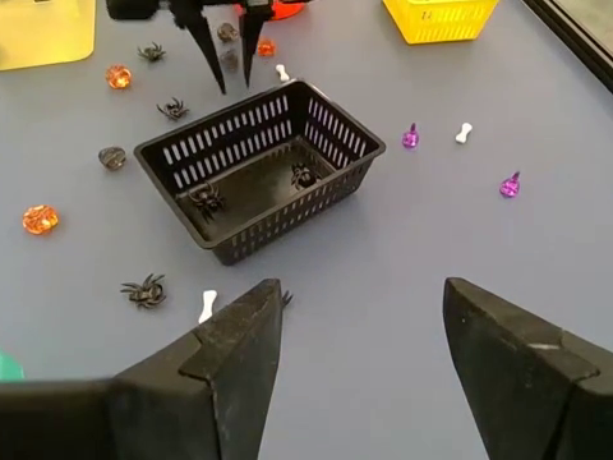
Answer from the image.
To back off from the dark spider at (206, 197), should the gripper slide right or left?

right

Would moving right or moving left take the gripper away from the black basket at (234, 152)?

right

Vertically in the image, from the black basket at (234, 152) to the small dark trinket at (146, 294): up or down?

down

